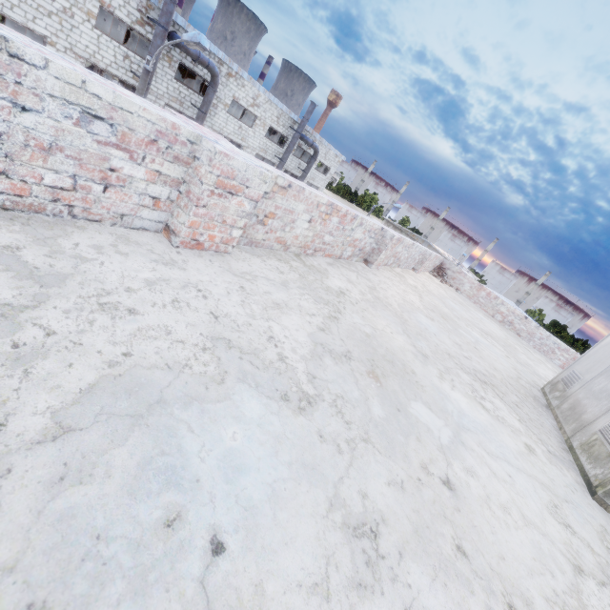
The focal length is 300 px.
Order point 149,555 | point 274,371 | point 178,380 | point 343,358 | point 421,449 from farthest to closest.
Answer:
point 343,358 > point 421,449 > point 274,371 > point 178,380 > point 149,555

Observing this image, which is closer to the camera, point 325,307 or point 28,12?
point 325,307

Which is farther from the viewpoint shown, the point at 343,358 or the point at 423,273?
the point at 423,273

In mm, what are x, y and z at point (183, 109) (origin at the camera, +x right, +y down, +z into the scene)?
(-8236, -13275, 20672)

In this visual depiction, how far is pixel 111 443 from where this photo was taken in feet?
3.39

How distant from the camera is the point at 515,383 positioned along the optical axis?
5203 mm

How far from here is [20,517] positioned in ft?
2.56

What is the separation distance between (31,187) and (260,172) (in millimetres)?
1434

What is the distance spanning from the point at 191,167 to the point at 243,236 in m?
1.00

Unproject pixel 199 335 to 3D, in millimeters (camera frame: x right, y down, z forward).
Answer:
(-593, 169, 1717)

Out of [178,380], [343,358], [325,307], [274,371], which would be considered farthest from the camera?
[325,307]

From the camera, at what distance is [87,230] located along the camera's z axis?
1.91 metres

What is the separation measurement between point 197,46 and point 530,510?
12710 millimetres

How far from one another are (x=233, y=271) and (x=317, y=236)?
190 centimetres

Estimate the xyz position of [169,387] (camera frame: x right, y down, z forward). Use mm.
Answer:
(-594, 360, 1333)

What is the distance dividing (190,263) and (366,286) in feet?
10.2

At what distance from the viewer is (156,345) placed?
1.48 meters

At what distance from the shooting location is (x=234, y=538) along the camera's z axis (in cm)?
101

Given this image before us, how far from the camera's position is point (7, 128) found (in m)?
1.43

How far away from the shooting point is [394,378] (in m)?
2.68

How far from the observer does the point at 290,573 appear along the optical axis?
40.2 inches

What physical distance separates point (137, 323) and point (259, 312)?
917 millimetres

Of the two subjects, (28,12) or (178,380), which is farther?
(28,12)
